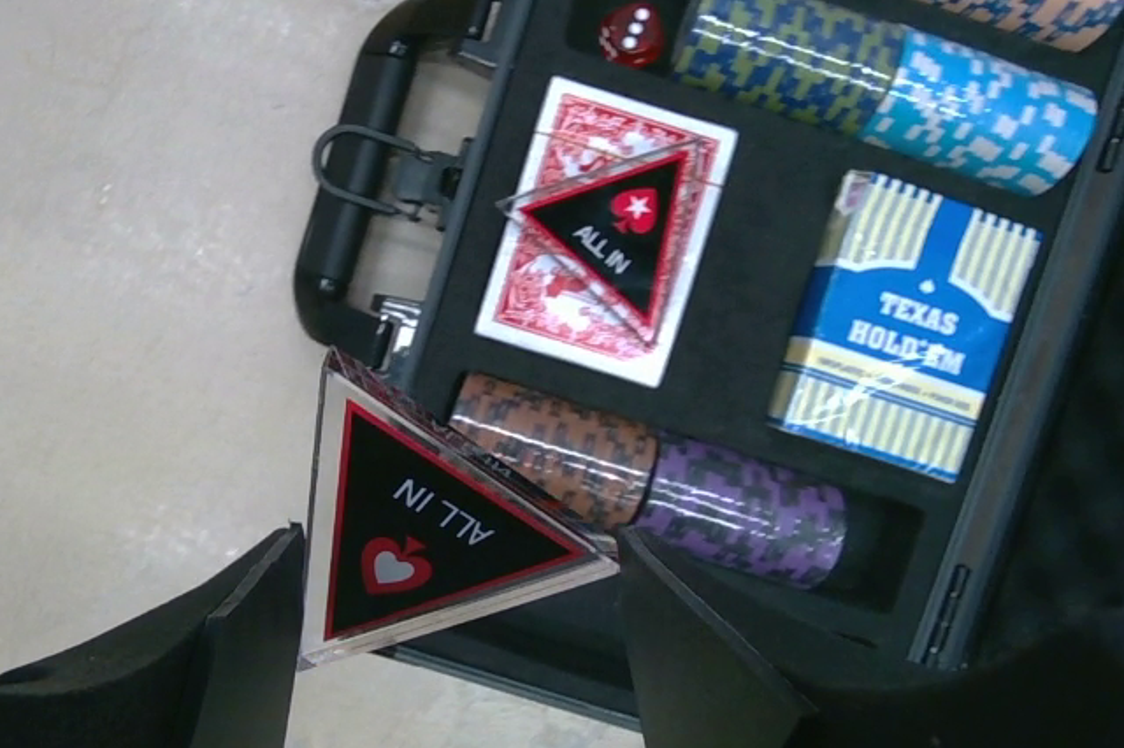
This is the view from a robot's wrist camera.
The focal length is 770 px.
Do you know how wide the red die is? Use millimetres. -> 21
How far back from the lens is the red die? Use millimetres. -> 265
